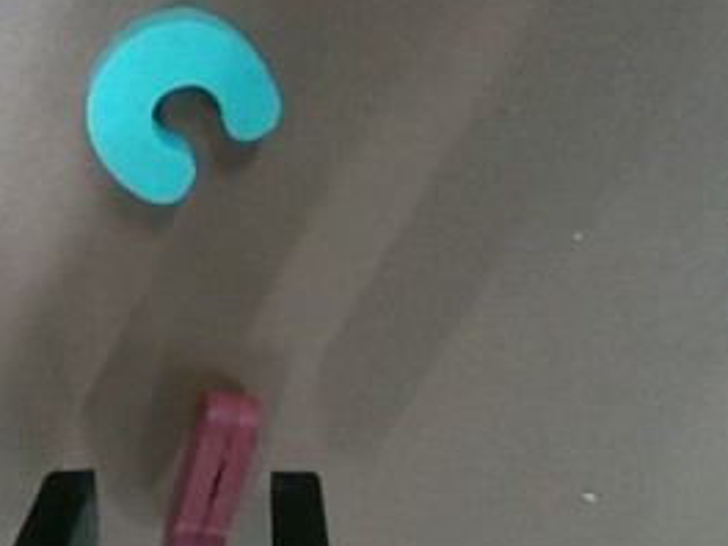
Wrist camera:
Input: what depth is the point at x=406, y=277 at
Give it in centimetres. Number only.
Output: 16
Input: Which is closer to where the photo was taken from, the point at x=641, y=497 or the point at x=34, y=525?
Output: point at x=34, y=525
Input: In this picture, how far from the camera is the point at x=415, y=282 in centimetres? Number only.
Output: 16
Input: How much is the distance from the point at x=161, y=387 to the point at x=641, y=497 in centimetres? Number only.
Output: 8
